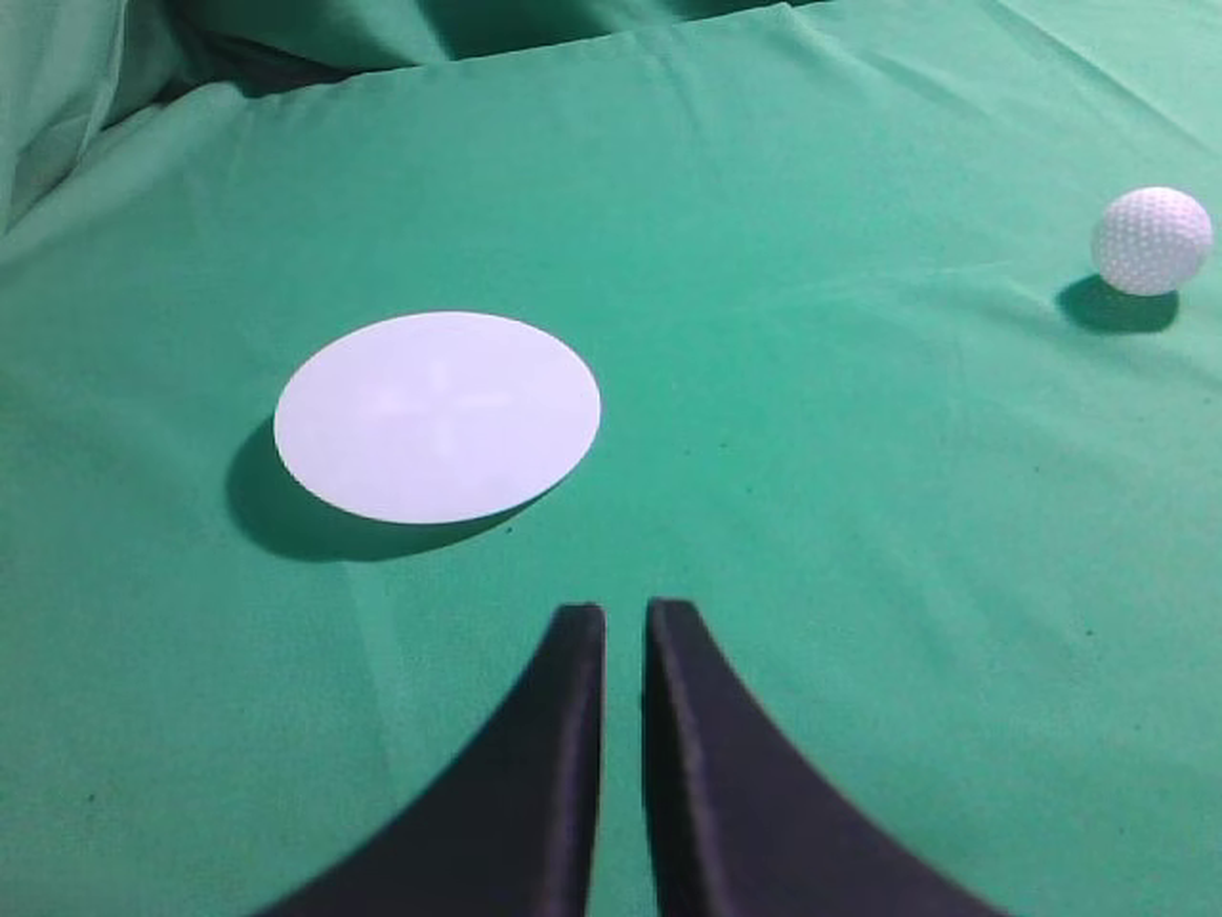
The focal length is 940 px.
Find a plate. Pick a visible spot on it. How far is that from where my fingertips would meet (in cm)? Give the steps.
Where the fingertips would meet: at (628, 674), depth ≈ 12.0 cm
Plate: at (438, 415), depth ≈ 34.8 cm
Ahead = object depth − fingertip depth = 34.8 − 12.0 = 22.8 cm
Right of the fingertips ≈ -6.6 cm
Down from the fingertips ≈ -3.6 cm
Distance = √(ahead² + right² + down²) = √(22.8² + (-6.6)² + (-3.6)²) = 24.0 cm
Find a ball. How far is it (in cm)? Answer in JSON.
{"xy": [1152, 241], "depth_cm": 34.3}
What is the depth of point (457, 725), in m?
0.26
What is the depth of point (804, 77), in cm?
57.2
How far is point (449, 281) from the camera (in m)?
0.43
